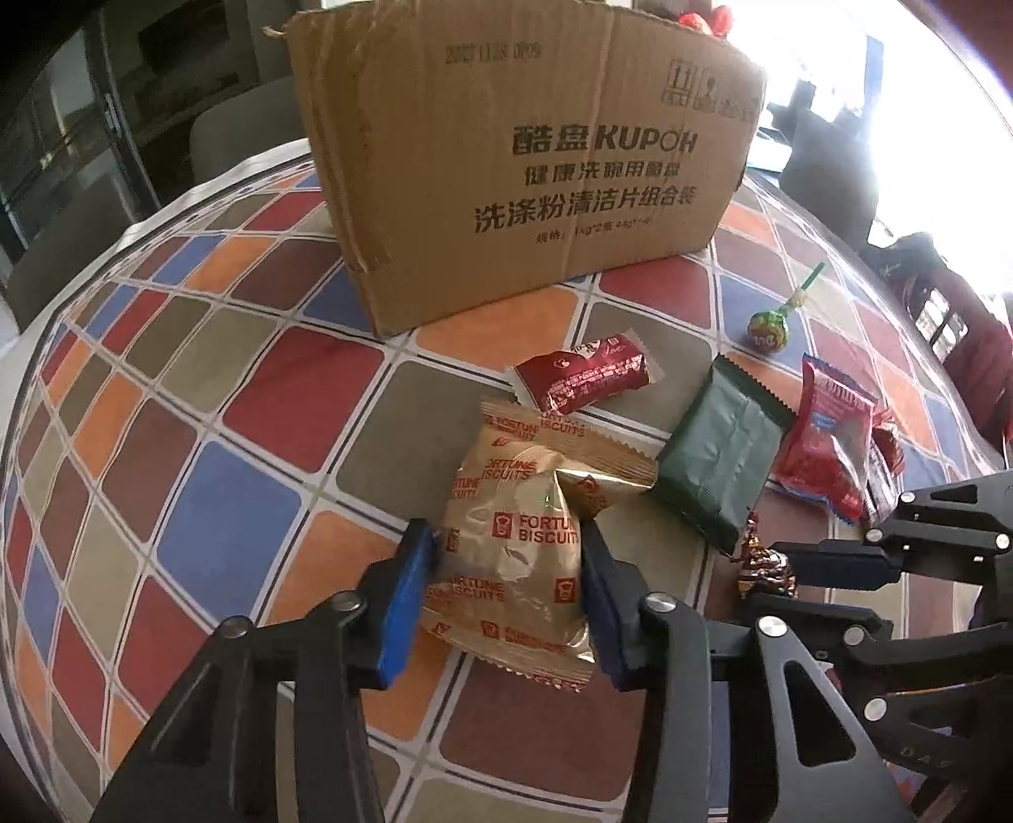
Quick check: width of the red wrapper @ (561, 381)?
23 millimetres
Farther one, the green packet or the cardboard box?
the green packet
Which of these two is further from the camera: the red wrapper @ (561, 381), the gold biscuit bag?
the red wrapper
Need depth of the lollipop @ (768, 326) from the camera.
167 millimetres
